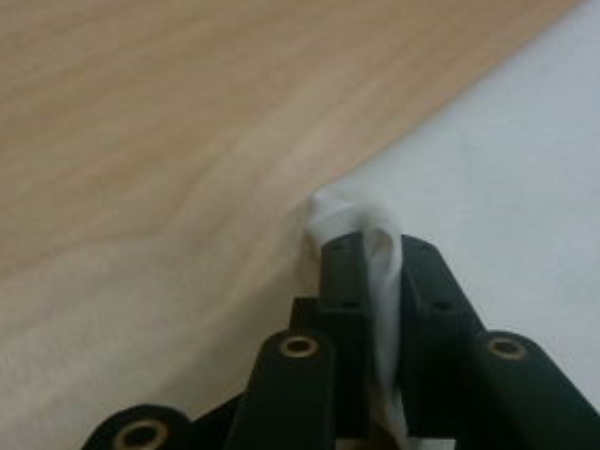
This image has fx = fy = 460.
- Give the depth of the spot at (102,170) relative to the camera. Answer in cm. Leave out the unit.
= 12.7
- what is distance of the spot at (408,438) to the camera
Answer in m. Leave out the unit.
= 0.075
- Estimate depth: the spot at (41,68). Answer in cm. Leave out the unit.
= 14.3
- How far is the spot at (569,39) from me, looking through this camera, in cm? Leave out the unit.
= 17.6
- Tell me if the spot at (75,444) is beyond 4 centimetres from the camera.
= Yes.
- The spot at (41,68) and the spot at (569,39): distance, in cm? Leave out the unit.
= 18.9
